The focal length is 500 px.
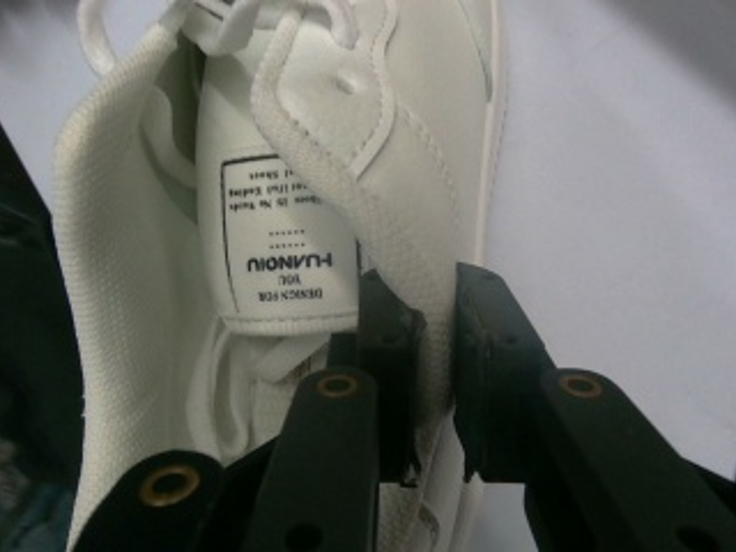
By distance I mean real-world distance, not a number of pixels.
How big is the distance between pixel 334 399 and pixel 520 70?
0.520 feet

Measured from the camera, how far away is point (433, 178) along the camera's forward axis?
0.104 metres

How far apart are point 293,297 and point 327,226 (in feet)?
0.064

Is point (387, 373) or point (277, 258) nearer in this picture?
point (387, 373)

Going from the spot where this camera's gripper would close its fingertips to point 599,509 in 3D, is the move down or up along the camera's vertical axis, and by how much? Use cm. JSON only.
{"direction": "down", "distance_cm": 1.8}

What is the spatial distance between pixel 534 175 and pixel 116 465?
151mm

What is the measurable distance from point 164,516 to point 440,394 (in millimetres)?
53

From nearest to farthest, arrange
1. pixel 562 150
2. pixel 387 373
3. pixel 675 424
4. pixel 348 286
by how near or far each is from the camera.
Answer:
pixel 387 373 → pixel 348 286 → pixel 675 424 → pixel 562 150

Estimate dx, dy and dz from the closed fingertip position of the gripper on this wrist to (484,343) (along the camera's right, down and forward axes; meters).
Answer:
(0.006, 0.004, -0.035)

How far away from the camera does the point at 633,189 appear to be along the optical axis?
164 millimetres

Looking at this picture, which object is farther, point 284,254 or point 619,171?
point 619,171

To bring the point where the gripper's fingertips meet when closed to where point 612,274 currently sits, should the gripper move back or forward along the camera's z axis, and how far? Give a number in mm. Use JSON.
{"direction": "forward", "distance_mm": 51}

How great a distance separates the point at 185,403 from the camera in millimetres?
135

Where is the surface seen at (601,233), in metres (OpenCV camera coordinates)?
(0.079, -0.014, 0.165)

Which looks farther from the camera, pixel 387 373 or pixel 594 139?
pixel 594 139

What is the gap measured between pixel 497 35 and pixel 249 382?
149 millimetres

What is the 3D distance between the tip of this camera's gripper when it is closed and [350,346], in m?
0.028

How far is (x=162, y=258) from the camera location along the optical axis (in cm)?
12.5

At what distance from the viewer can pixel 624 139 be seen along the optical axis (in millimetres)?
168

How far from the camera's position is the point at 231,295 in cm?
12.7

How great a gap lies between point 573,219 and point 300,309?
0.102 metres

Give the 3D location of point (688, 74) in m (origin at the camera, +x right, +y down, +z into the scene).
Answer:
(0.108, -0.068, 0.164)

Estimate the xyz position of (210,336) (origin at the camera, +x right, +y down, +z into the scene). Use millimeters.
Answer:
(-45, 17, 144)

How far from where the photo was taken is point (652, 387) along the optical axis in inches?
6.07

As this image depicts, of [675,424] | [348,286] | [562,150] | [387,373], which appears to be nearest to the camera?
[387,373]

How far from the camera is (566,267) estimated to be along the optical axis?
0.549ft

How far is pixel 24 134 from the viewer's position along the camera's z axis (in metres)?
0.254
